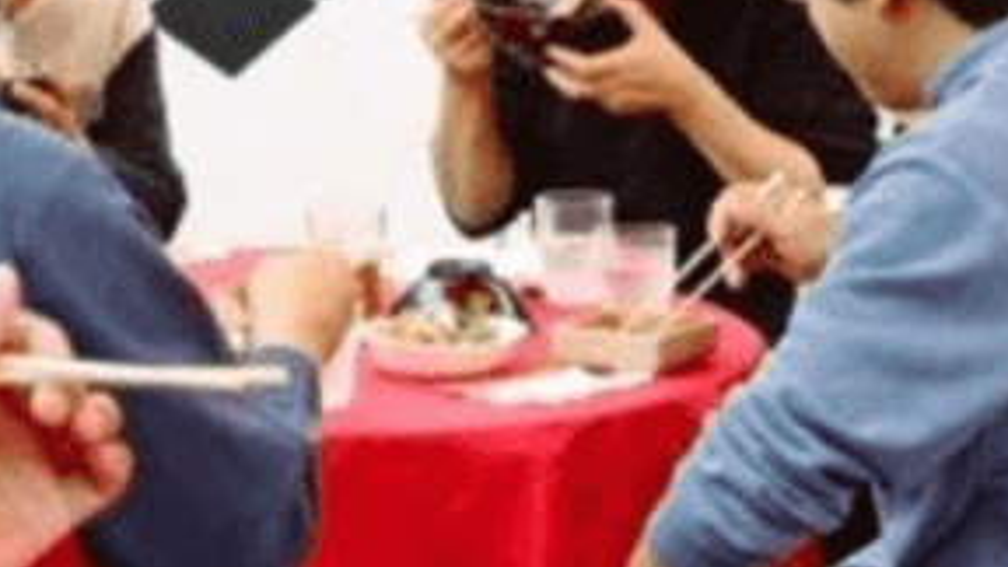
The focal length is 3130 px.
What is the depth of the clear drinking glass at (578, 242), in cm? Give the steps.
Edge pixels: (572, 189), (572, 309)
Real size ≈ 15.8 cm
Apparent size = 309 − 189 = 120 px
Distance from the camera = focal length × real size ÷ apparent size = 3130 × 15.8 ÷ 120 = 412.1 cm
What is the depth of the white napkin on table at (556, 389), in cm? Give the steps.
Edge pixels: (474, 399), (636, 372)
Real size ≈ 19.4 cm
Apparent size = √((636 − 474)² + (399 − 372)²) = 164 px
Distance from the camera = focal length × real size ÷ apparent size = 3130 × 19.4 ÷ 164 = 370.3 cm
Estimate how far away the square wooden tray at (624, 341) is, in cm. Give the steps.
Edge pixels: (550, 347), (716, 340)
Real size ≈ 20.0 cm
Apparent size = √((716 − 550)² + (347 − 340)²) = 166 px
Distance from the camera = focal length × real size ÷ apparent size = 3130 × 20.0 ÷ 166 = 377.1 cm
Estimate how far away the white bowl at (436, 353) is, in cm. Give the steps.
Edge pixels: (363, 343), (529, 345)
Real size ≈ 19.5 cm
Apparent size = √((529 − 363)² + (345 − 343)²) = 166 px
Distance from the camera = focal length × real size ÷ apparent size = 3130 × 19.5 ÷ 166 = 367.7 cm
